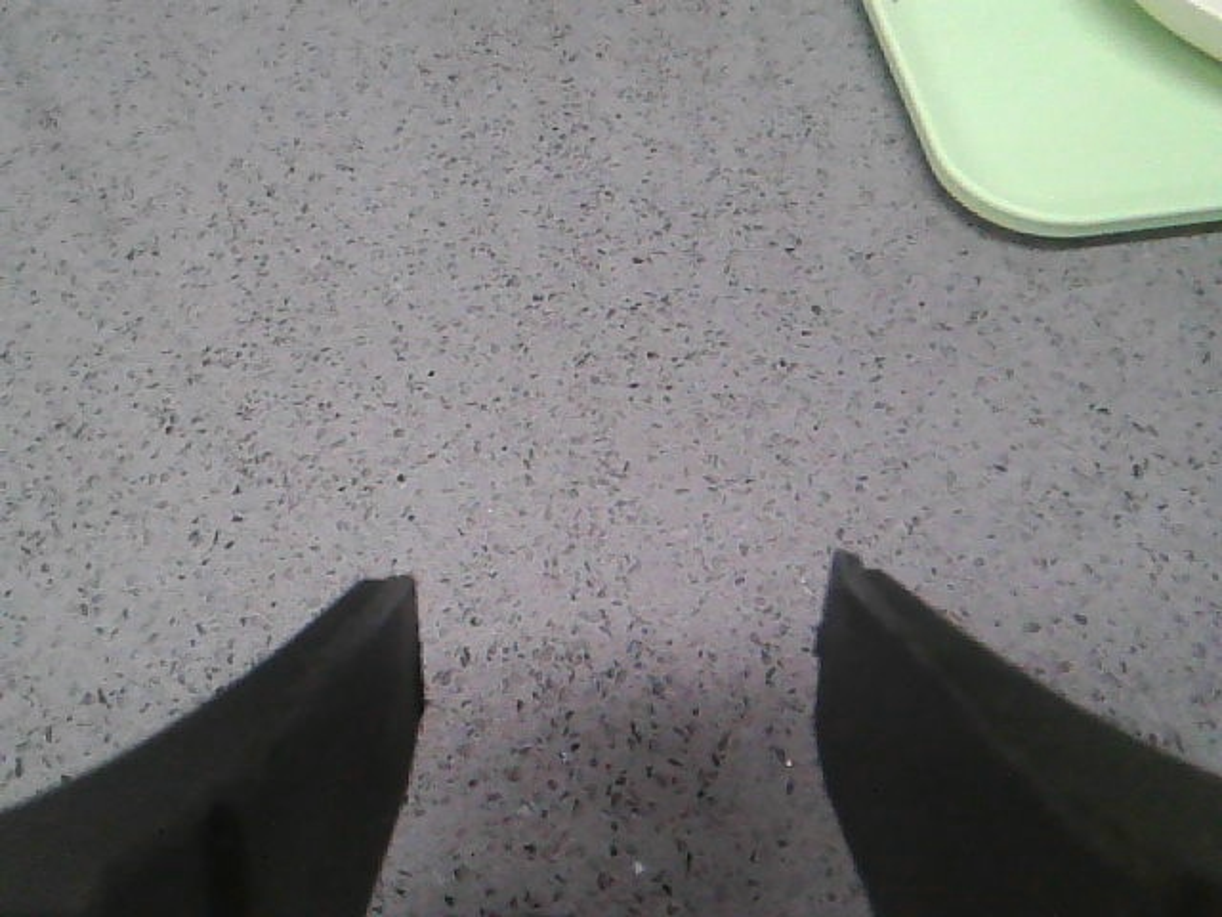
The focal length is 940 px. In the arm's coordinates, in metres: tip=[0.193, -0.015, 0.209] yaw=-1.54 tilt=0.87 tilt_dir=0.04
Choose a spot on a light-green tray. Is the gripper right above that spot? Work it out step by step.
Light-green tray: at (1066, 115)
Spot straight below the gripper: (599, 799)
Offset right in the image ≈ 0.143 m
Offset up in the image ≈ 0.206 m
Image right, in the arm's axes = (cos(yaw), sin(yaw)) = (cos(-1.54), sin(-1.54)) = (0.031, -1.000)
Image up, in the arm's axes = (-sin(yaw), cos(yaw)) = (1.000, 0.031)
Move = offset right × image right + offset up × image up = 0.143 × (0.031, -1.000) + 0.206 × (1.000, 0.031) = (0.210, -0.137) m
Target = tip + move = (0.193, -0.015) + (0.210, -0.137) = (0.403, -0.152) m
Distance to move = √(0.210² + (-0.137)²) = 0.251 m
Lined up (within 0.02 m)? 0.251 ≥ 0.02, so no
